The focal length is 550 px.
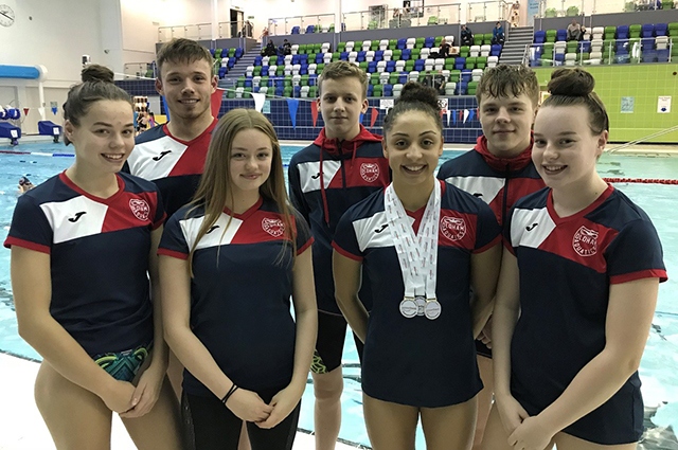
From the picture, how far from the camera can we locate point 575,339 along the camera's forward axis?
145cm

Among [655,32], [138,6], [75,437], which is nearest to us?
[75,437]

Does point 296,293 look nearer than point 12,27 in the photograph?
Yes

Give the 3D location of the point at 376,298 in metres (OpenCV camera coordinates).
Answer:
(0.12, 0.23, 1.71)

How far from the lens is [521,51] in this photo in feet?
60.2

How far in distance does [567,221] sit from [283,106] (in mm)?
17459

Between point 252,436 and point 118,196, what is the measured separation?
0.85 m

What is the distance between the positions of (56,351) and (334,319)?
107 cm

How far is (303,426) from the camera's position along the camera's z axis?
273 centimetres

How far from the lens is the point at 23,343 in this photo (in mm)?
3867

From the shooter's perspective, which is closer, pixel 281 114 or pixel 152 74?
pixel 281 114

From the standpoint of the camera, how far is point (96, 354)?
5.25 feet

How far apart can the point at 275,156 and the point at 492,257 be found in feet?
2.49

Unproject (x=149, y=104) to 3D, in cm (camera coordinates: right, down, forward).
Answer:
(-765, -488, 2217)

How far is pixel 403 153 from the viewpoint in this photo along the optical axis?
1.67m

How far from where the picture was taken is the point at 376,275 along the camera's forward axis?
1.69 meters

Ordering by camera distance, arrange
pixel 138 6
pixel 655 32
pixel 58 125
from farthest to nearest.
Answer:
pixel 138 6 > pixel 58 125 > pixel 655 32

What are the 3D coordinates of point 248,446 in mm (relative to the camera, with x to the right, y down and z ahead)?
(-345, 842, 2086)

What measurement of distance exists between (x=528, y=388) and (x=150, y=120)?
48.1 feet

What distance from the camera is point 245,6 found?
26781 millimetres

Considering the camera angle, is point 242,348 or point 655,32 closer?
point 242,348

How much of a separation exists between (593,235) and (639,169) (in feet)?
35.4

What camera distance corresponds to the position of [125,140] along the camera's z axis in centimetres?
165
